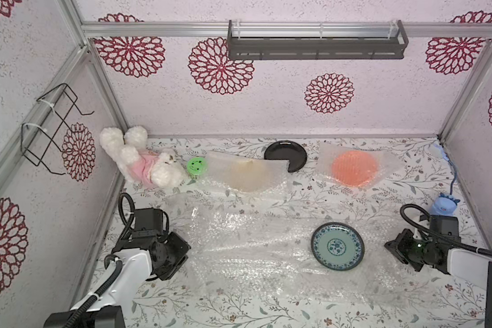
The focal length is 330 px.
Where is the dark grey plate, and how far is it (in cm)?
(284, 149), 118.0 cm
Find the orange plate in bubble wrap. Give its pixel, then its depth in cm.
(359, 165), 110.8 cm
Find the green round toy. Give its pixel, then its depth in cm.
(197, 166), 109.1 cm
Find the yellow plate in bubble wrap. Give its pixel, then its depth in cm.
(237, 173), 109.7 cm
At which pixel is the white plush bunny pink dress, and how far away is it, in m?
(136, 162), 0.996 m
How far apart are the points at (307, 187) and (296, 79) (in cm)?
35.9
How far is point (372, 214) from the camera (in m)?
1.03
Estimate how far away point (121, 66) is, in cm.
104.6
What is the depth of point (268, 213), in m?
1.03
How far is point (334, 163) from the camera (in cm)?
112.8
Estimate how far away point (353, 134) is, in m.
1.28
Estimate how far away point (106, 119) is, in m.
1.15
